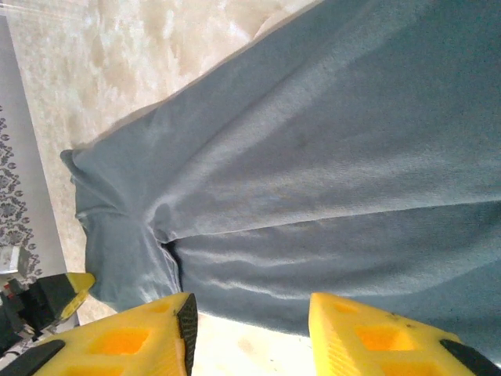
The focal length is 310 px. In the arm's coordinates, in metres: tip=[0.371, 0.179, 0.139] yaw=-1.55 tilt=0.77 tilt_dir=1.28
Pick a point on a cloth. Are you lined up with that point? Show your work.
Cloth: pixel (329, 162)
Spot straight below the gripper: (393, 214)
Error right in the picture ≈ -0.043 m
Error up in the picture ≈ 0.028 m
Picture right, in the arm's axes = (cos(yaw), sin(yaw)) = (cos(-1.55), sin(-1.55)) = (0.021, -1.000)
Picture up, in the arm's axes = (-sin(yaw), cos(yaw)) = (1.000, 0.021)
Move = error right × picture right + error up × picture up = -0.043 × (0.021, -1.000) + 0.028 × (1.000, 0.021) = (0.027, 0.044) m
Target = tip + move = (0.371, 0.179) + (0.027, 0.044) = (0.398, 0.223) m
Length of the move = √(0.027² + 0.044²) = 0.052 m
Lined up (within 0.02 m)? 0.052 ≥ 0.02, so no
